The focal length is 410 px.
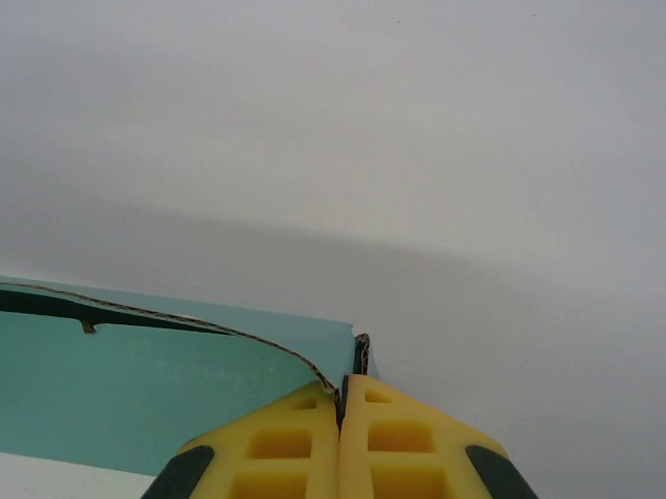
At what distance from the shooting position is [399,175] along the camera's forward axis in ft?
0.84

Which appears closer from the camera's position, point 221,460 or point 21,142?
point 221,460

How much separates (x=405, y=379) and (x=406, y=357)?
11 mm

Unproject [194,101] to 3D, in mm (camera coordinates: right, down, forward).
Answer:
(-105, -111, 302)

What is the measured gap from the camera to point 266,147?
27.6cm

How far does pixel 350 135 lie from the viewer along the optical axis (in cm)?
27.3

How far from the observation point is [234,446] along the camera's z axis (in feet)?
0.21

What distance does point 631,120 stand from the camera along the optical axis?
0.825 ft

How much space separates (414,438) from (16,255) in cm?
29.4

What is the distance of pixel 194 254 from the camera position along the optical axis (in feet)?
0.81

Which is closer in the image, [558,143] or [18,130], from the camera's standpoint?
[558,143]

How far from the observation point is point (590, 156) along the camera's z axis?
0.25 metres

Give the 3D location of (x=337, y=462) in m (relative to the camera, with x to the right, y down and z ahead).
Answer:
(0.000, 0.032, 0.061)

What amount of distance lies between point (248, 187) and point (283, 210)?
0.03 metres

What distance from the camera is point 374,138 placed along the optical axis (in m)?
0.27

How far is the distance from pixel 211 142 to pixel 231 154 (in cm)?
1.9

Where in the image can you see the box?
(125, 384)
